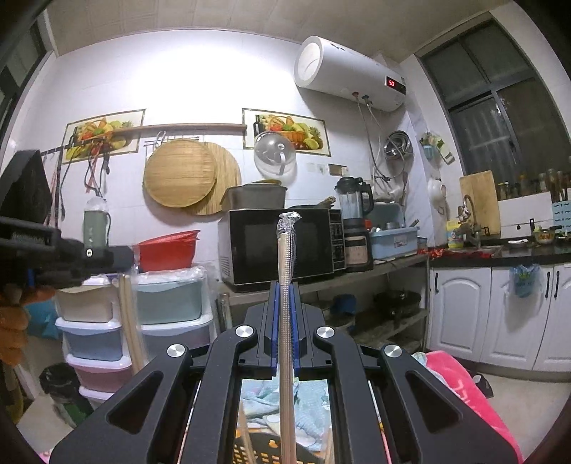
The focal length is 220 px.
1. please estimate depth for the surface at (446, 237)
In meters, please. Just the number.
1.43
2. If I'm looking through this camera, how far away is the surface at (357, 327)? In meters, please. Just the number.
1.09
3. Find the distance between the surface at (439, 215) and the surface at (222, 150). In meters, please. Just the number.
1.62
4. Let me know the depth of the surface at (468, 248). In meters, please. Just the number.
1.11
